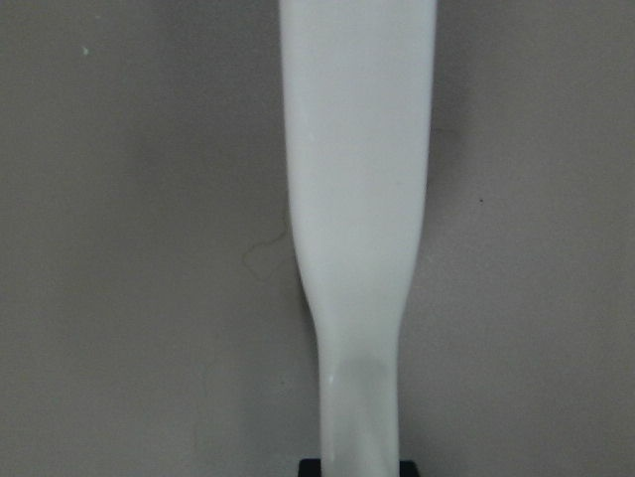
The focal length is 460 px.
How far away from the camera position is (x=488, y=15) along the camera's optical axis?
17.8cm

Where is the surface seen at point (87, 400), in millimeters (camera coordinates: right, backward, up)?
(-118, -235, -84)

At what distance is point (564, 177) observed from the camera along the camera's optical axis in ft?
0.650

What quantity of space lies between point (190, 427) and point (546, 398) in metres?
0.184

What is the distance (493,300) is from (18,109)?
0.738 ft

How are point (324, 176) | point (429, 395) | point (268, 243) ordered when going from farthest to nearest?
point (429, 395)
point (268, 243)
point (324, 176)

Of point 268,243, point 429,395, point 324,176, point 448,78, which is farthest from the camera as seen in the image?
point 429,395

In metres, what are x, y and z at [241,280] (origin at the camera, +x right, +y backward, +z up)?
(-0.036, -0.214, -0.020)

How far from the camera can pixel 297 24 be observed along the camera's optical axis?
5.17 inches

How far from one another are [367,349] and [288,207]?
8.0cm

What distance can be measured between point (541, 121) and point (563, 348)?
4.38 inches

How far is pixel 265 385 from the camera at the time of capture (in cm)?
23.1

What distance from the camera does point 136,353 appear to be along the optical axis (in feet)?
0.741

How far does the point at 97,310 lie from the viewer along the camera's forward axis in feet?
0.718

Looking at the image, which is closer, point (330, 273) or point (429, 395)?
point (330, 273)

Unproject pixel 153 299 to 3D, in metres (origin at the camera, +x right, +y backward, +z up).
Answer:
(-0.078, -0.217, -0.030)

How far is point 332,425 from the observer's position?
0.148m

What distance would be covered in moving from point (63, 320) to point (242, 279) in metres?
0.090

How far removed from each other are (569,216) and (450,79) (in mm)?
81

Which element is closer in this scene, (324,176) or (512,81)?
(324,176)

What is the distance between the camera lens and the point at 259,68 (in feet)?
0.606

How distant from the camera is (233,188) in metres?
0.200
